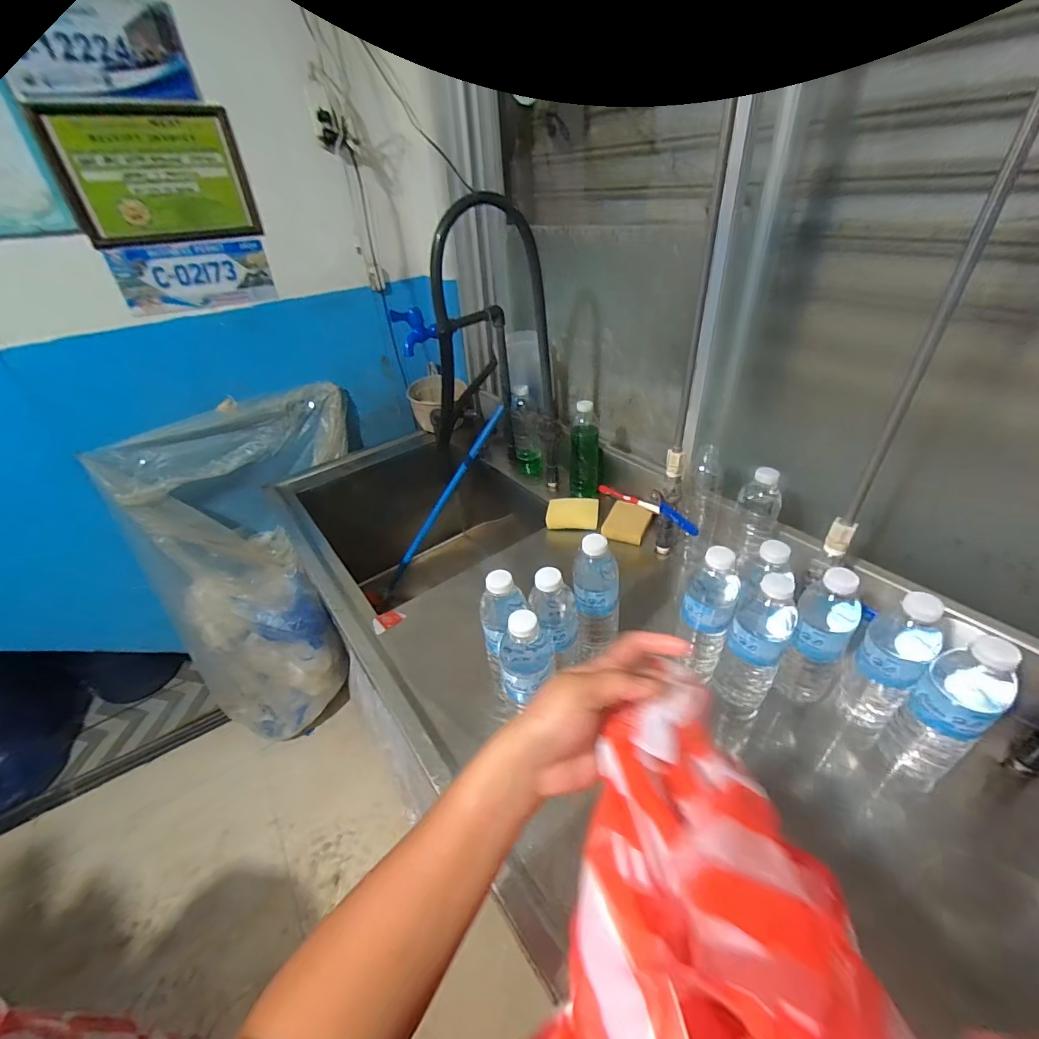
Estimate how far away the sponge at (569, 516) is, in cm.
94.1
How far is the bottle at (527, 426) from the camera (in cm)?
107.3
